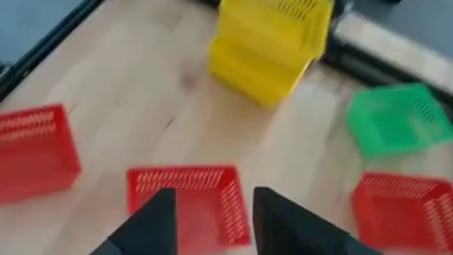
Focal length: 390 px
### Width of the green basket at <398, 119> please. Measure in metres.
The span of the green basket at <398, 119> from edge to edge is 0.164 metres.

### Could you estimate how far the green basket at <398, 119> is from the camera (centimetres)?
The estimated depth of the green basket at <398, 119> from the camera is 70.3 centimetres.

